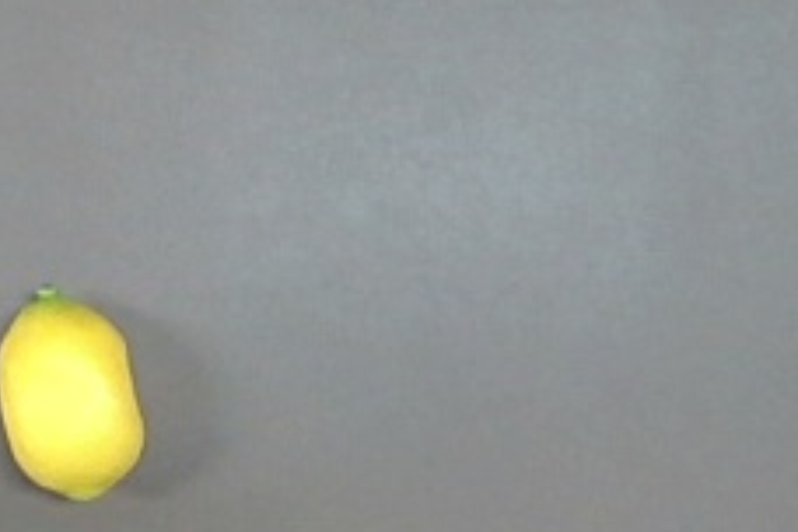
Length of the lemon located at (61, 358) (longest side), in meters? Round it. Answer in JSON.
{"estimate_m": 0.09}
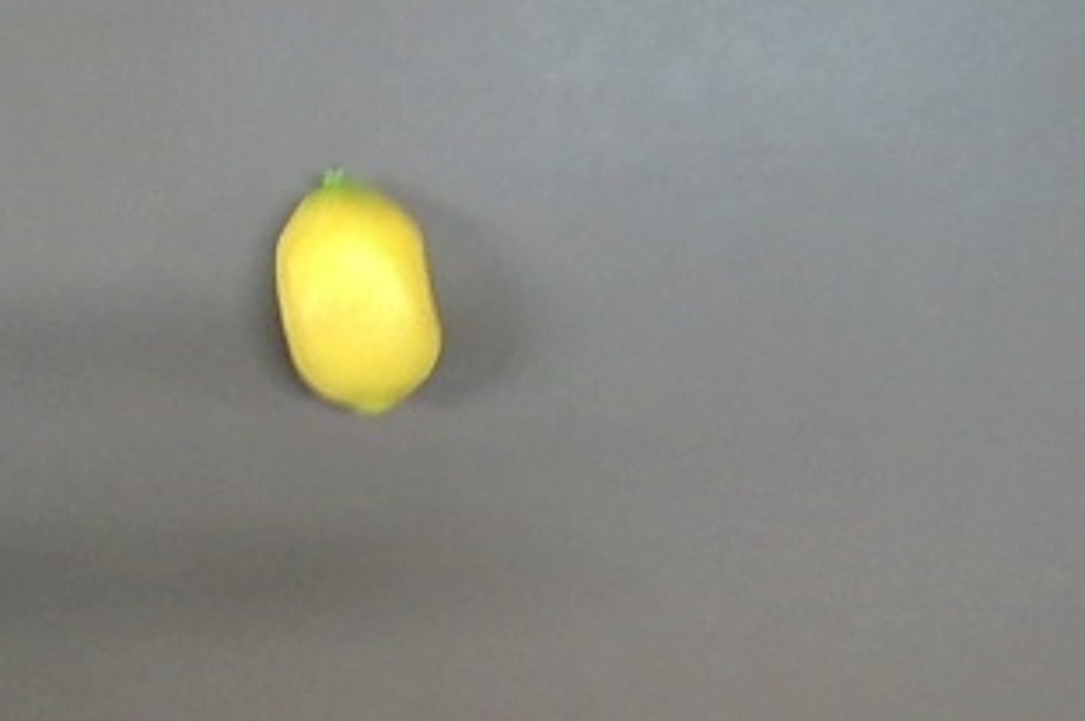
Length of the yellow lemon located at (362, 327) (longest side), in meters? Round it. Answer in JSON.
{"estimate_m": 0.09}
